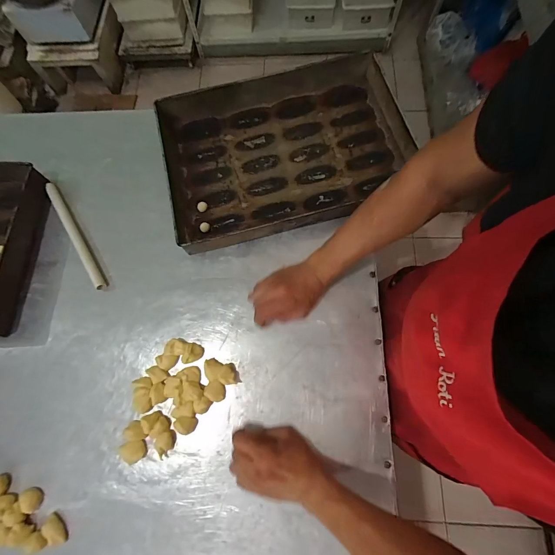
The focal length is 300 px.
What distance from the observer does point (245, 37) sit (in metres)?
1.75

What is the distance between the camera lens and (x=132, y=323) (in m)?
0.57

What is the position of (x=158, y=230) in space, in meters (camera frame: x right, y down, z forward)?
(-0.246, -0.097, 0.623)

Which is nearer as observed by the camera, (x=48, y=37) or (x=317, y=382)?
(x=317, y=382)

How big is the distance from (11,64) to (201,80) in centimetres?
100.8

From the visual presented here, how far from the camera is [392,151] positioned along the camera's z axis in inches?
25.65

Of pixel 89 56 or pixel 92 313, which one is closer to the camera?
pixel 92 313

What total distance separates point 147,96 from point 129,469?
2.08 metres

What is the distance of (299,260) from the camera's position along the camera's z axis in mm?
589

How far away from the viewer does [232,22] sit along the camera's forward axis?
168.2 cm

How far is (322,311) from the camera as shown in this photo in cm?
56.0

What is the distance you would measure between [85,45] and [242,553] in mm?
2219

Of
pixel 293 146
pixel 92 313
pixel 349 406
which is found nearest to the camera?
pixel 349 406

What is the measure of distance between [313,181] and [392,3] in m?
1.77

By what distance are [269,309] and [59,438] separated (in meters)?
0.43

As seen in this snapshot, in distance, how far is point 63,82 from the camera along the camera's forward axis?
5.881ft

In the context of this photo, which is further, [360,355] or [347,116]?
[347,116]

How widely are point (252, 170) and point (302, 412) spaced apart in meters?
0.50

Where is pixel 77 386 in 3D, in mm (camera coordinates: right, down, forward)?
(-361, 196, 540)

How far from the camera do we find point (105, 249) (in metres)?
0.62

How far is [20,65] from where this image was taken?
166.0cm

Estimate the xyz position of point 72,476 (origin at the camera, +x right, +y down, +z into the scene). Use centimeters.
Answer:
(-34.4, 33.3, 50.2)

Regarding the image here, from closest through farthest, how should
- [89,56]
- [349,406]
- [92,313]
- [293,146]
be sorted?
[349,406], [92,313], [293,146], [89,56]
